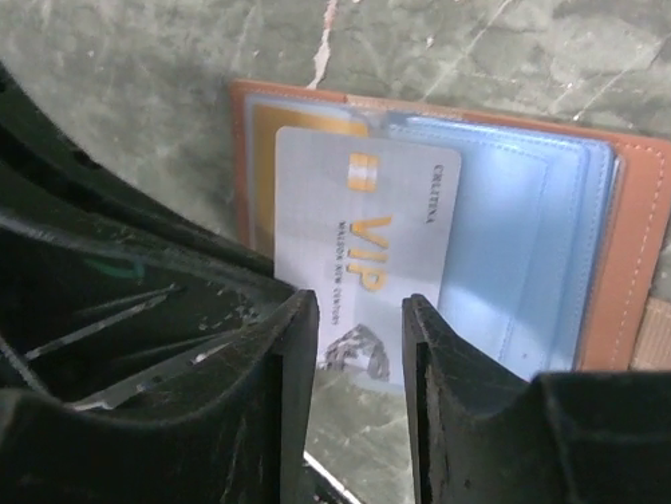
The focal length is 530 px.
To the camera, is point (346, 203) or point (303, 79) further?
point (303, 79)

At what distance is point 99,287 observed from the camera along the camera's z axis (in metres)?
0.166

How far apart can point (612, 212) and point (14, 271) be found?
6.63 inches

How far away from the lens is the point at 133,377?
174mm

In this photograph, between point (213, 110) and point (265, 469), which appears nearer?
point (265, 469)

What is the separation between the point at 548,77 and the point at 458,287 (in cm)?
6.5

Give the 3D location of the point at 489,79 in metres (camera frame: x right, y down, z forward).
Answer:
(0.044, -0.049, 0.145)

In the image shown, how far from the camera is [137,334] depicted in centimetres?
17.4

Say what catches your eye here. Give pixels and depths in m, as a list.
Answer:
- white VIP card (356, 235): 0.166 m

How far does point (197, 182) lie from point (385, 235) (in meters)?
0.121

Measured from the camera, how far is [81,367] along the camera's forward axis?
0.570ft

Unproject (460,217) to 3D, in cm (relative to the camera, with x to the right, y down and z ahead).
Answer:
(3.7, -1.0, 15.2)

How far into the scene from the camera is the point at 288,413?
0.097 m

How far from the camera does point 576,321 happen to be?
141mm

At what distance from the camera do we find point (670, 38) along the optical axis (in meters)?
0.114

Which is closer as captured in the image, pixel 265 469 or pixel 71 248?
pixel 265 469

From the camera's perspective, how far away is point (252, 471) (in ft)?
0.233

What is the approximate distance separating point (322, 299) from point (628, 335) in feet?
0.304
